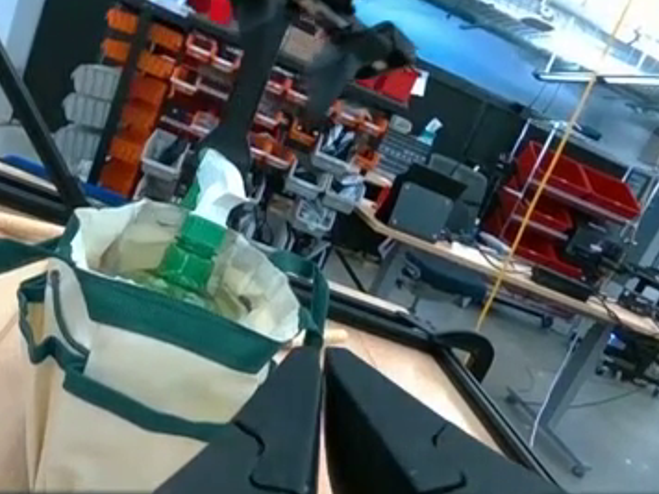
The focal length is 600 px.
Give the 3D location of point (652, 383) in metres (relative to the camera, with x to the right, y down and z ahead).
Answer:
(2.359, 1.017, 4.659)

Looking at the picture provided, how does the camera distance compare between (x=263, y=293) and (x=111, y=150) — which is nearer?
(x=263, y=293)

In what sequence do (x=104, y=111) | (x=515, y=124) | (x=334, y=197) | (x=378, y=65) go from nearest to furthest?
(x=378, y=65), (x=334, y=197), (x=104, y=111), (x=515, y=124)

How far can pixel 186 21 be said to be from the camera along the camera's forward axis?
2544 millimetres

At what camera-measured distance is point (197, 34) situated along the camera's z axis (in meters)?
2.556

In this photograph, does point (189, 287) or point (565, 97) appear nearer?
point (189, 287)

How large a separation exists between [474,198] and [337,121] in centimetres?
82.7

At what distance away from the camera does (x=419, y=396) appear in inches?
26.84

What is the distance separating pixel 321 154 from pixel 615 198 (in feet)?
9.390

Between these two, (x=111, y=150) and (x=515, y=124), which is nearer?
(x=111, y=150)

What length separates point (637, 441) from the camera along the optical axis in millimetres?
3715

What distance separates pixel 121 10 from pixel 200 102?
21.18 inches

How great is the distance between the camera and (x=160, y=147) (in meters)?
2.581

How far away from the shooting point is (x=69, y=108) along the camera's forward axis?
2.648 meters

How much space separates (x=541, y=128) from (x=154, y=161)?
3355mm

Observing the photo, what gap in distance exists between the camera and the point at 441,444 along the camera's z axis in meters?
0.068

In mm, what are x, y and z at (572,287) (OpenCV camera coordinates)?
(1087, 188, 2840)

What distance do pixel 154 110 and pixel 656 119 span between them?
4.314m

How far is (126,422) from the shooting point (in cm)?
23.4

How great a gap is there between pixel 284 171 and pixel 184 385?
216.0cm

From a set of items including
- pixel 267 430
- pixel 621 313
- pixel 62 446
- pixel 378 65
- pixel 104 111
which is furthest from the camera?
pixel 621 313

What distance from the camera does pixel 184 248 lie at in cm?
39.4

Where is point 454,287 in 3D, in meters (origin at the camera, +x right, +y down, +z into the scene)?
(0.711, 0.240, 3.582)
